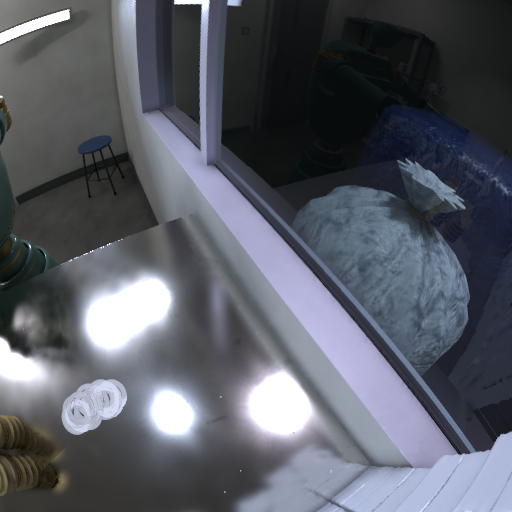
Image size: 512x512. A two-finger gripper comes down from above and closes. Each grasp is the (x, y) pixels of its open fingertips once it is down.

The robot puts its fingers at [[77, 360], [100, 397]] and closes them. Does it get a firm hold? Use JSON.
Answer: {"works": false, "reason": "finger_hits_object"}

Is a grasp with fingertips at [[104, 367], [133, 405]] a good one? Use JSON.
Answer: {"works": false, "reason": "slips"}

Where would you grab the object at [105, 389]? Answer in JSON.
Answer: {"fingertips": [[92, 380], [112, 422]]}

